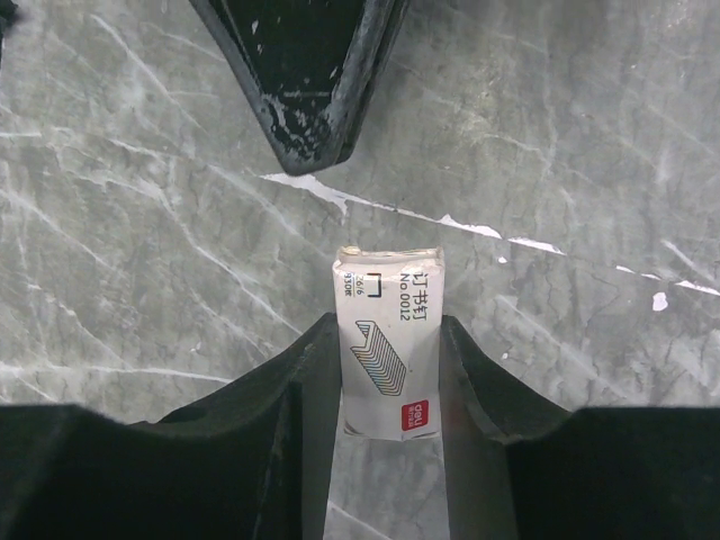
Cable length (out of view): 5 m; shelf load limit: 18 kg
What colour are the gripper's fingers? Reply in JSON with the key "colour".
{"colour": "black"}
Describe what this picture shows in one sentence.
Two dark gripper fingers are on either side of a small white box with printed writing, on a grey marble-patterned surface, with a dark, worn object at the top.
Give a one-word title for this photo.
Gripper
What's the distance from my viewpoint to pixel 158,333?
19.5 cm from the camera.
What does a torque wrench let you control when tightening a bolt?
How much torque is applied
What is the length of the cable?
5 m
